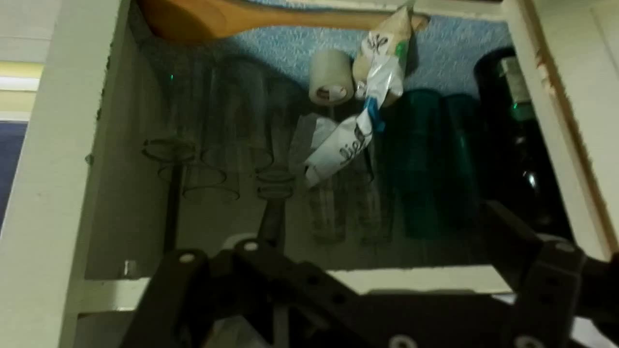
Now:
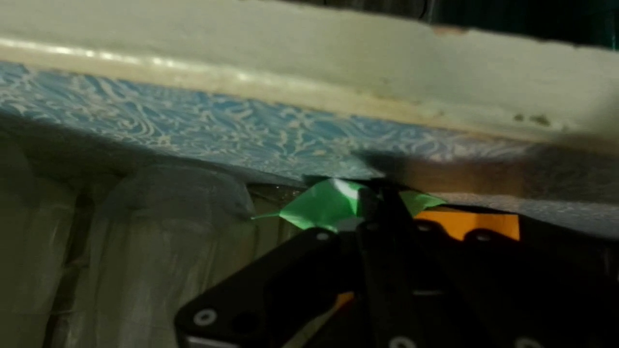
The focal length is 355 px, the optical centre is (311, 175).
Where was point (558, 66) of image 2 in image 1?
[435, 278]
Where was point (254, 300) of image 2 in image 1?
on the gripper
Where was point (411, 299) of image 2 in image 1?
on the gripper
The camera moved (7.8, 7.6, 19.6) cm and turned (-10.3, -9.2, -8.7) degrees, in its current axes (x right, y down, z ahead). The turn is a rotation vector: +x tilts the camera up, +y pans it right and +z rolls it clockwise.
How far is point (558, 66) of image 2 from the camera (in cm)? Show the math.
Same point in image 1: (435, 278)
Lens distortion: small
With the camera's turn undone = (435, 278) rotated by (10.3, 9.2, 8.7) degrees = (483, 238)
Disparity in y = 238 − 66 = 172 px
Pixels from centre = 238 − 175 = 63 px
Depth = (focal length × move down − pixels from centre × move ahead) ÷ disparity = (355 × 7.6 − 63 × 19.6) ÷ 172 = (2698 − 1234.8) ÷ 172 = 1463.2 ÷ 172 = 8.5 cm
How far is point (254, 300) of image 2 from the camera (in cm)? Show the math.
Same point in image 1: it moves with the camera, so can't triangulate
Depth by eye ≈ 9.0 cm
